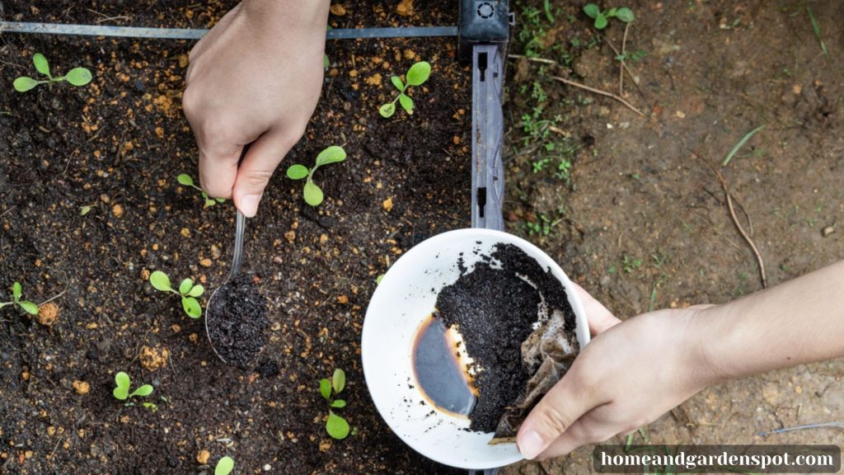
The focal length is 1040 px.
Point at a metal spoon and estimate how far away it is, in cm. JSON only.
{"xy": [232, 274], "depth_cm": 71.0}
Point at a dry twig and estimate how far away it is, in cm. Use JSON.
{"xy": [737, 221], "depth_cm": 79.1}
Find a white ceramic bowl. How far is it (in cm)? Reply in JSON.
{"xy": [400, 335], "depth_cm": 70.9}
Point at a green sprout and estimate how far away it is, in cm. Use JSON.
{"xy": [44, 70], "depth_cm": 71.7}
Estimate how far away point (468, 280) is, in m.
0.710
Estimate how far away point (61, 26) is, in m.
0.732
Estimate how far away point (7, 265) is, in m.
0.722
